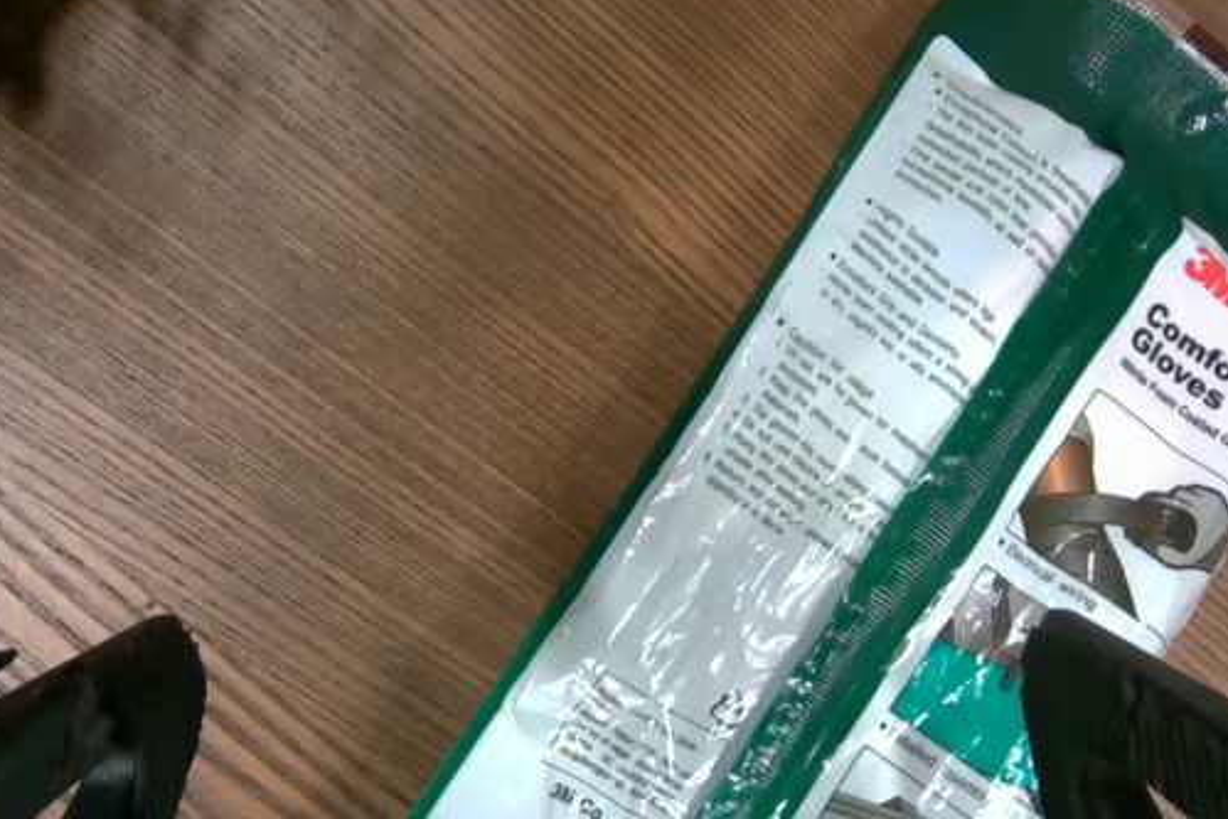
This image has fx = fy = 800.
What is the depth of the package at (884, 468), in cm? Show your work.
Real span ≈ 12.0 cm
Edges: (717, 361), (1161, 648)
Span in pixels = √((1161 − 717)² + (648 − 361)²) = 529 px
Distance from the camera = focal length × real span / span in pixels = 800 × 12.0 / 529 = 18.1 cm
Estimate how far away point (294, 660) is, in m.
0.17
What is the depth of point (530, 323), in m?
0.17
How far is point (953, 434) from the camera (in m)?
0.17
